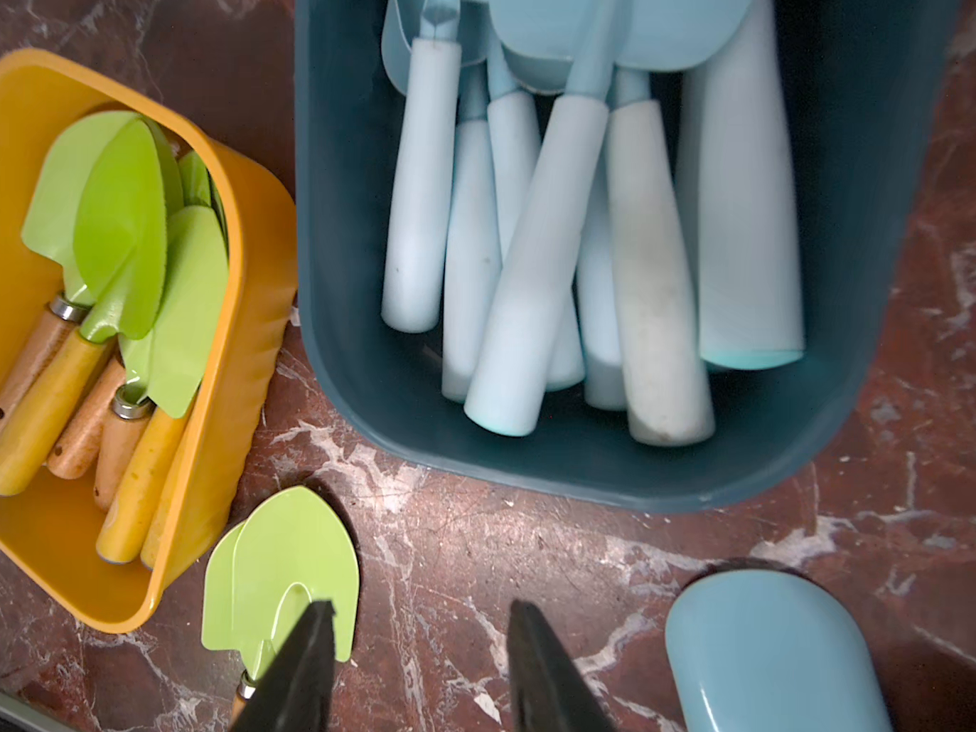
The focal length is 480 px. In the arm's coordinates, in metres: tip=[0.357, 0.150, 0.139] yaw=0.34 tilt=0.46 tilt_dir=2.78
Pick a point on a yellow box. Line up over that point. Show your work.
Yellow box: pixel (37, 91)
Where the gripper would land: (498, 473)
Gap right in the picture ≈ -0.239 m
Gap up in the picture ≈ 0.141 m
Picture right, in the arm's axes = (cos(yaw), sin(yaw)) = (cos(0.34), sin(0.34)) = (0.943, 0.333)
Picture up, in the arm's axes = (-sin(yaw), cos(yaw)) = (-0.333, 0.943)
Move = gap right · picture right + gap up · picture up = -0.239 · (0.943, 0.333) + 0.141 · (-0.333, 0.943) = (-0.272, 0.053) m
Target = tip + move = (0.357, 0.150) + (-0.272, 0.053) = (0.085, 0.203) m
Length of the move = √((-0.272)² + 0.053²) = 0.277 m
Lined up to begin with (within 0.02 m)? 0.277 ≥ 0.02, so no
